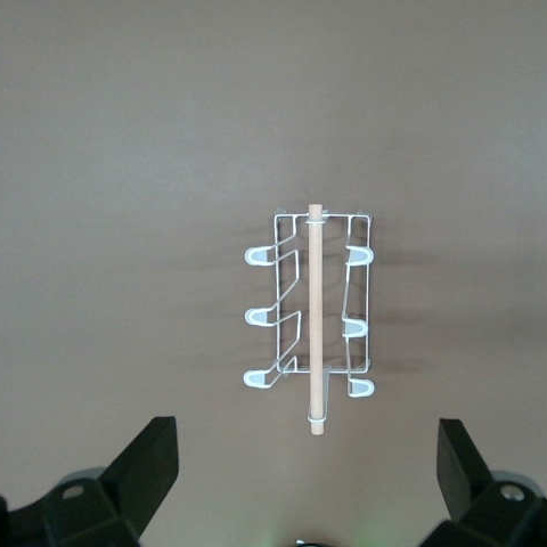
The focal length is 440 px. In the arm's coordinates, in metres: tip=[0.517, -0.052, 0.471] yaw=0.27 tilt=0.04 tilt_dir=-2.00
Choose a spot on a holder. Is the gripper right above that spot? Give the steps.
Holder: pixel (354, 328)
Going straight down, the gripper lands at: (336, 283)
Gap right in the image: about 0.023 m
Gap up in the image: about -0.030 m
Image right, in the arm's axes = (cos(yaw), sin(yaw)) = (cos(0.27), sin(0.27)) = (0.964, 0.267)
Image up, in the arm's axes = (-sin(yaw), cos(yaw)) = (-0.267, 0.964)
Move = gap right * image right + gap up * image up = 0.023 * (0.964, 0.267) + (-0.030) * (-0.267, 0.964) = (0.030, -0.023) m
New position = tip + move = (0.517, -0.052) + (0.030, -0.023) = (0.547, -0.075) m
Distance to move = sqrt(0.030^2 + (-0.023)^2) = 0.038 m
Lined up (within 0.02 m)? 0.038 >= 0.02, so no
